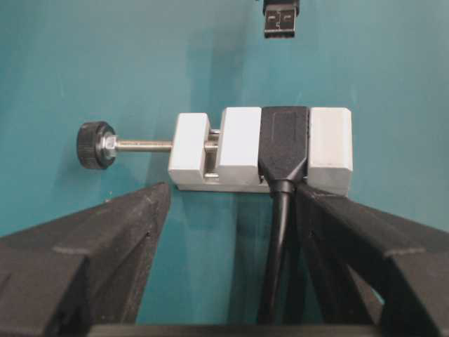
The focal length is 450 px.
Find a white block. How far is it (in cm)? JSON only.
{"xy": [238, 144], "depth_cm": 14.6}
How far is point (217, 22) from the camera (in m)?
0.209
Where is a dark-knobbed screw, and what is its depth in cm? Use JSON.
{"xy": [95, 144], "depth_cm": 16.0}
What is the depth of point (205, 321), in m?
0.146
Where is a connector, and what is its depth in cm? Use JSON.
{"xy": [284, 137], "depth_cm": 14.4}
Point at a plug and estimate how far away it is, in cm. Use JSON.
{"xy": [282, 17], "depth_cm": 14.7}
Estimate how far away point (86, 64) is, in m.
0.208
